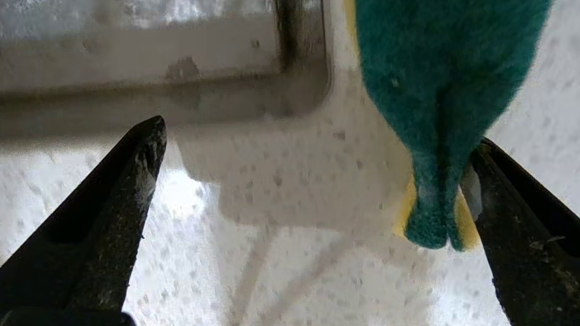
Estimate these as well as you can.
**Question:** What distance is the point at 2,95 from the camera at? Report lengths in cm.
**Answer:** 14.4 centimeters

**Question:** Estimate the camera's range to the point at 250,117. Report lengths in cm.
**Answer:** 14.4 centimeters

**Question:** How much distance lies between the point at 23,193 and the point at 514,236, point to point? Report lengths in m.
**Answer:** 0.169 meters

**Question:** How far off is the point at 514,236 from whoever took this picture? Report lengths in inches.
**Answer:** 3.4 inches

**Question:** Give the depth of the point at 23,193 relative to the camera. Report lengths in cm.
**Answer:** 15.1 centimeters

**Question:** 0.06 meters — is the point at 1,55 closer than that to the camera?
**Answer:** No

